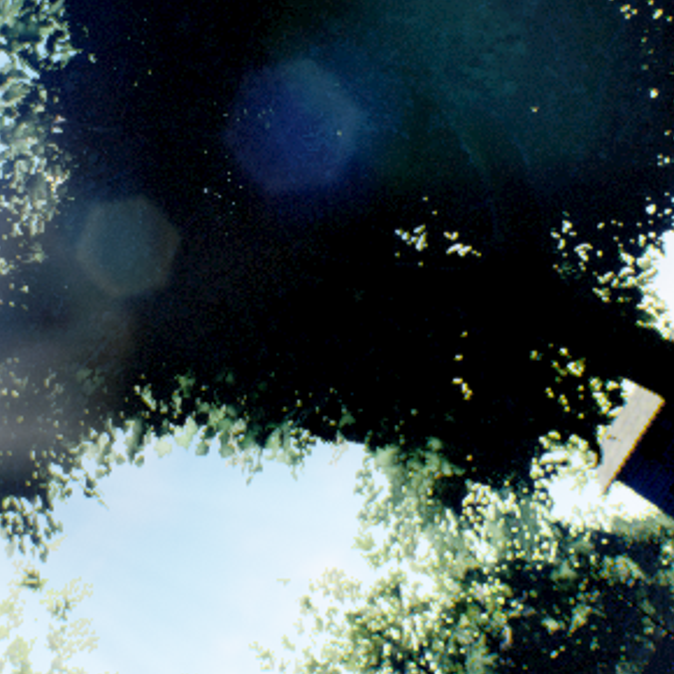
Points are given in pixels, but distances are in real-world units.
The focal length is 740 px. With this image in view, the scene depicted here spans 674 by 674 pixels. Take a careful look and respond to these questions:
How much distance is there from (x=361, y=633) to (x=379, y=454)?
48.7 metres

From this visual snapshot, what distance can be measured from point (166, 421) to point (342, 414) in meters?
7.36

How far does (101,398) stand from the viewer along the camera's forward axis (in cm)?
1994

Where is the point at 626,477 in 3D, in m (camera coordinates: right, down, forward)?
(12.37, 5.71, 38.00)

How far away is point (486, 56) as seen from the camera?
15.4 m

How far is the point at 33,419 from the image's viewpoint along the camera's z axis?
17.2 metres

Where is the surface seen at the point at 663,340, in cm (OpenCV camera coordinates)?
(827, -19, 2177)

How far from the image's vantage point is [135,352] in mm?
19320

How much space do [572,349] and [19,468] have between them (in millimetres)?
15120

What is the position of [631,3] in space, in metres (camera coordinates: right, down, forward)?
(7.18, -8.35, 18.84)

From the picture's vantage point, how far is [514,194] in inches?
787

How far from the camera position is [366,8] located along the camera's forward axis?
14576mm

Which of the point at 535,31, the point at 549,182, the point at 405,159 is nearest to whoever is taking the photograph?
the point at 535,31

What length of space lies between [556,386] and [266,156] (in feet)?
50.1

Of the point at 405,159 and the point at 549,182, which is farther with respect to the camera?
the point at 405,159

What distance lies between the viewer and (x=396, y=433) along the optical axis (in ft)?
85.7

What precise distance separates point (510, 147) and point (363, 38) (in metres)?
6.04

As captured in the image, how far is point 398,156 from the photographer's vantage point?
24.2 meters

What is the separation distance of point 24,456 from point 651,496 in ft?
95.7

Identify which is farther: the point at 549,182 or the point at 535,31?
the point at 549,182

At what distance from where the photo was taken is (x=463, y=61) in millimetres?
20708

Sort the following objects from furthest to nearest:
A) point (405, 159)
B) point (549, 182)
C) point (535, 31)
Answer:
1. point (405, 159)
2. point (549, 182)
3. point (535, 31)
